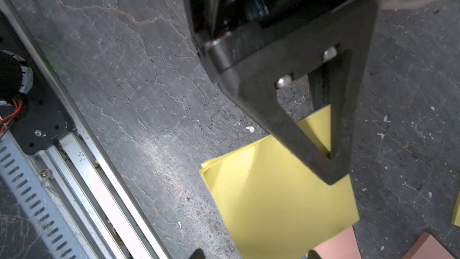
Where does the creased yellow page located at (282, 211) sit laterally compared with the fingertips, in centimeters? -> right by 1.3 centimeters
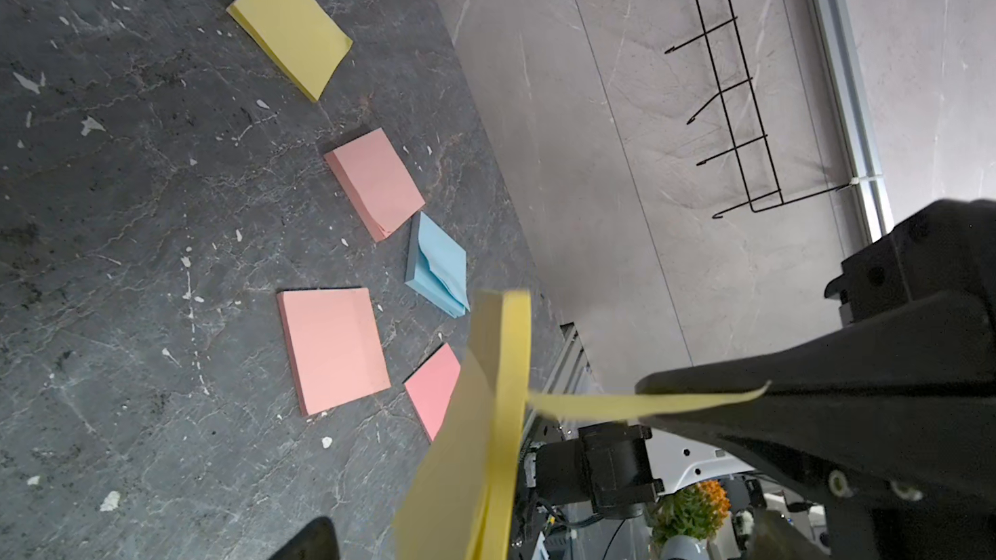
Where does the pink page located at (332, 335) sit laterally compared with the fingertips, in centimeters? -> left by 14.7 centimeters
